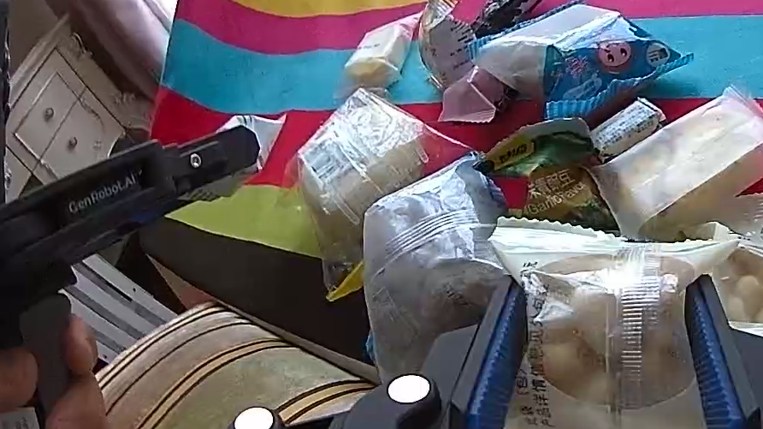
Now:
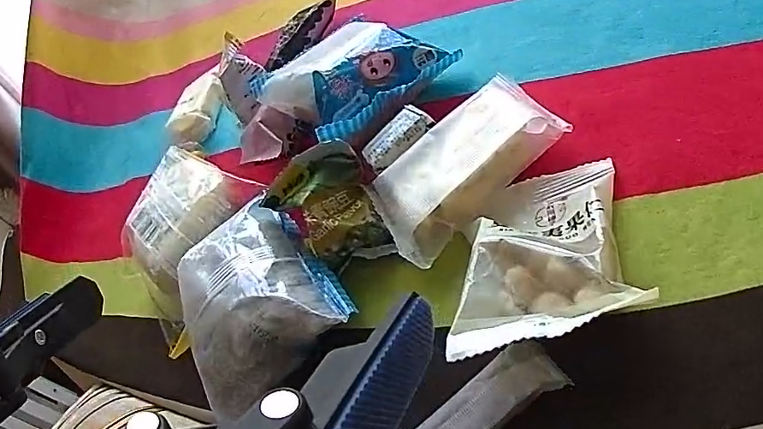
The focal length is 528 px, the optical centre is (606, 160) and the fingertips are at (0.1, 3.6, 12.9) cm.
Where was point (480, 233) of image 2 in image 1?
[715, 237]
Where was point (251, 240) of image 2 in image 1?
[459, 200]
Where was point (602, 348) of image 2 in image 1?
out of view
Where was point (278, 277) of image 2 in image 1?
[487, 243]
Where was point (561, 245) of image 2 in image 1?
out of view
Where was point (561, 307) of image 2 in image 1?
out of view
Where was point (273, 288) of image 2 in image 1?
[481, 254]
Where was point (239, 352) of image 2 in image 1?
[426, 312]
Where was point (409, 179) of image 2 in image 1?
[640, 171]
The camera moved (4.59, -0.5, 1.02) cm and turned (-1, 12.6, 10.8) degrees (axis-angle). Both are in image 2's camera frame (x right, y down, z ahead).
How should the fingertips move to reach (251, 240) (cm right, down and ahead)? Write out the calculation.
Match in image 1: (459, 200)
Lens distortion: too large to triangulate
Estimated depth ~ 17.5 cm
Right of the camera ~ -14.2 cm
Down from the camera ~ 3.2 cm
Offset = (right, down, depth) - fingertips = (-14.2, 3.2, 17.5) - (0.1, 3.6, 12.9) = (-14.3, -0.4, 4.6) cm
Between the fingers? no
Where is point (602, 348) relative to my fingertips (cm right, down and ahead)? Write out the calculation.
Match in image 1: out of view, so can't triangulate
Estimated depth ~ 16.4 cm
Right of the camera ~ -0.1 cm
Down from the camera ~ 6.1 cm
Offset = (right, down, depth) - fingertips = (-0.1, 6.1, 16.4) - (0.1, 3.6, 12.9) = (-0.2, 2.5, 3.5) cm
Between the fingers? no
